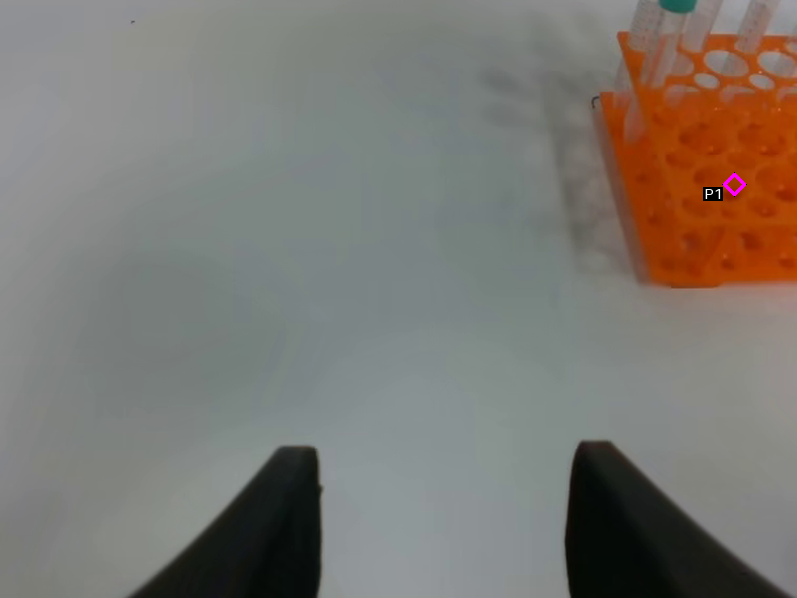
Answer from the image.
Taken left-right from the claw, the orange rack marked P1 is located 14.9 centimeters right.
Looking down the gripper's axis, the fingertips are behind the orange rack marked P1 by 28.1 centimeters.
